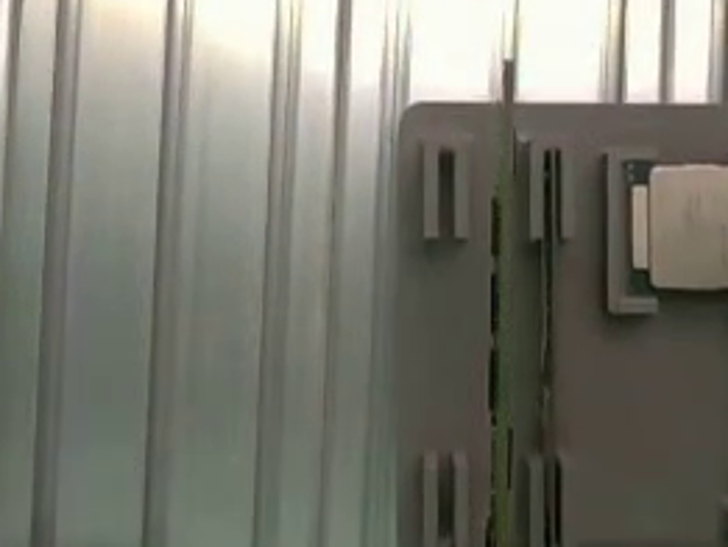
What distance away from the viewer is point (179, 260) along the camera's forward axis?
40.3 cm

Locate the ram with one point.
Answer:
(517,366)

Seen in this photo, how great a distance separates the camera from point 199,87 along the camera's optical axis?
1.322ft

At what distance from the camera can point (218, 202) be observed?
40.2cm

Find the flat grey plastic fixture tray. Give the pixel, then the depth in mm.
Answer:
[670, 481], 387 mm

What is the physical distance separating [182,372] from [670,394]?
175 mm

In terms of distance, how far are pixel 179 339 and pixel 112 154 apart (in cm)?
7.1

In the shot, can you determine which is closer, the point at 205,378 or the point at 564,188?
the point at 564,188

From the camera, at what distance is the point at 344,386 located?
400 millimetres

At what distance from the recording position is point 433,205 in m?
0.375

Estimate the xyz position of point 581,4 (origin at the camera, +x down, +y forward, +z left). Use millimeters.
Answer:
(-99, 398, -80)

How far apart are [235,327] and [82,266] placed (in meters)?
0.059

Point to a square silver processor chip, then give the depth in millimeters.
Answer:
(704, 230), 374 millimeters

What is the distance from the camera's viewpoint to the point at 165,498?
0.402 metres

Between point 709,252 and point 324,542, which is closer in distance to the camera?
point 709,252

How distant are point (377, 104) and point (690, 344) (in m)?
0.142

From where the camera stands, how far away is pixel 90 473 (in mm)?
403

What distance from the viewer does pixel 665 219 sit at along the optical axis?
375 millimetres

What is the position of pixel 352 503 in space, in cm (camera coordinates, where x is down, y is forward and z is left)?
(8.3, 40.0, 0.4)
